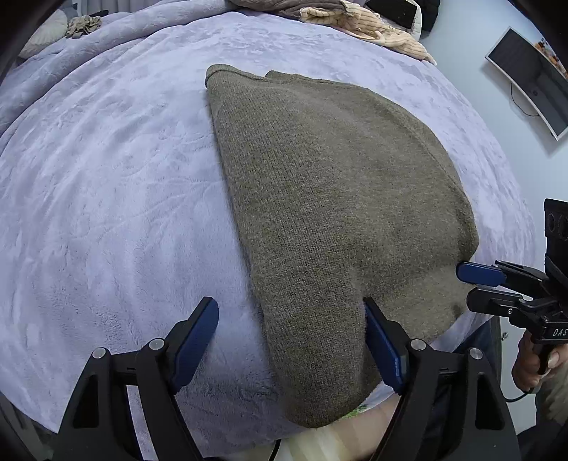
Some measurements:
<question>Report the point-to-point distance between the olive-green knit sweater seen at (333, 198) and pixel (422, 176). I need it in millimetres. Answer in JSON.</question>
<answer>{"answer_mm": 89}</answer>
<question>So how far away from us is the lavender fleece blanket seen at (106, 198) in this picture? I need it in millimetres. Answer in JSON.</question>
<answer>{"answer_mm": 114}</answer>
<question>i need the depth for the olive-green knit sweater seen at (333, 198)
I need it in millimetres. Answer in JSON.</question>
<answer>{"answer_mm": 104}</answer>
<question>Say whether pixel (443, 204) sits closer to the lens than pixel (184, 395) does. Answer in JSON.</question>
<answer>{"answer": false}</answer>
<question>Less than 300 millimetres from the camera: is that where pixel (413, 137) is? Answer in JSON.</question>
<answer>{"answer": true}</answer>
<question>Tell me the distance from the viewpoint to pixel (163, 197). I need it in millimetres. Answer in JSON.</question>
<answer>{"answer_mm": 125}</answer>
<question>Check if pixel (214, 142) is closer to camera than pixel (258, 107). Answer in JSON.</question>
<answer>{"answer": false}</answer>
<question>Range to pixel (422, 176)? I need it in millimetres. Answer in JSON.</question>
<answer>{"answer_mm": 136}</answer>
